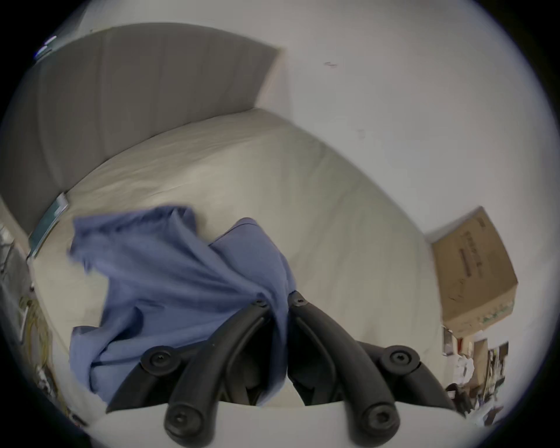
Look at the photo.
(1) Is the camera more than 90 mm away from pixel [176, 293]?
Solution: yep
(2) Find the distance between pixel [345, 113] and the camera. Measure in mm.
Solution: about 671 mm
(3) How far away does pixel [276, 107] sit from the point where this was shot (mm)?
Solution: about 782 mm
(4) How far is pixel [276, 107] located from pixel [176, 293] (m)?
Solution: about 0.967 m
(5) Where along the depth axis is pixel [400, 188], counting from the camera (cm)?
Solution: about 78.3 cm
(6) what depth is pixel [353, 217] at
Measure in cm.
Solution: about 52.6 cm
